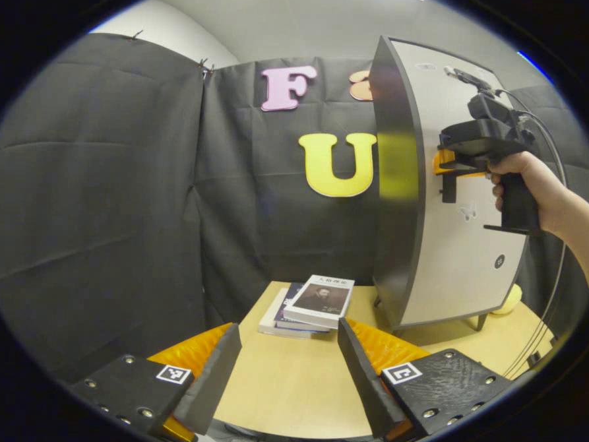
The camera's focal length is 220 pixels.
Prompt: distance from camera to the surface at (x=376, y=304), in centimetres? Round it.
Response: 75cm

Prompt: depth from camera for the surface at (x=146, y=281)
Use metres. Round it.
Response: 0.64m

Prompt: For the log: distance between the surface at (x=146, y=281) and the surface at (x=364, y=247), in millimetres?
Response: 946mm

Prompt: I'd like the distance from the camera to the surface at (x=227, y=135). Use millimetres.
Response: 902mm

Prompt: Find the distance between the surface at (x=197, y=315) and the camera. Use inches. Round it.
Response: 34in

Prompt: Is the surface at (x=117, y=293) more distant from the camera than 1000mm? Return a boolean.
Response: False

